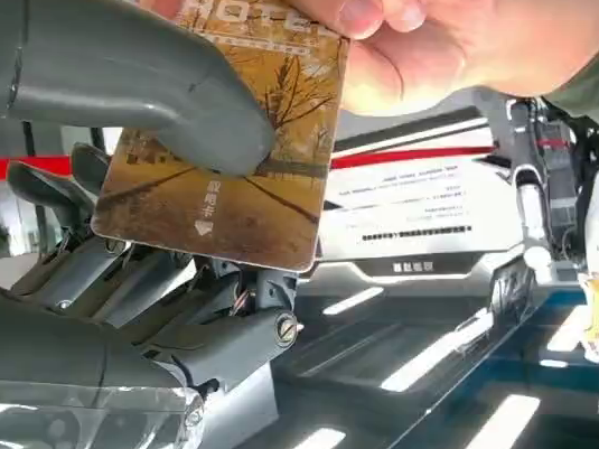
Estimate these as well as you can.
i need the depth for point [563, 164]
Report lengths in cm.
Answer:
176.2 centimetres
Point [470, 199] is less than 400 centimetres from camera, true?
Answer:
No
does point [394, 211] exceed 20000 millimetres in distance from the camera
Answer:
No
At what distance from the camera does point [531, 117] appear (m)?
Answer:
1.800 metres
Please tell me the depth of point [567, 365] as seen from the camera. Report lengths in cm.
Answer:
360.9 centimetres
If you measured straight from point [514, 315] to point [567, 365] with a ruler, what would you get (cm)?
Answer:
147.8 centimetres
